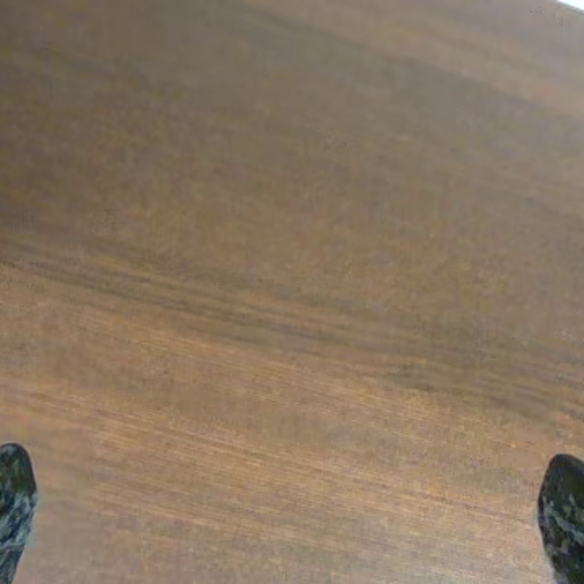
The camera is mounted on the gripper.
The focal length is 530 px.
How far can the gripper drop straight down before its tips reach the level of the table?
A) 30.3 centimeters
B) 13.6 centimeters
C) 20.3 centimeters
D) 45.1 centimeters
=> C)
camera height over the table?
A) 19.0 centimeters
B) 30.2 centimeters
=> B)
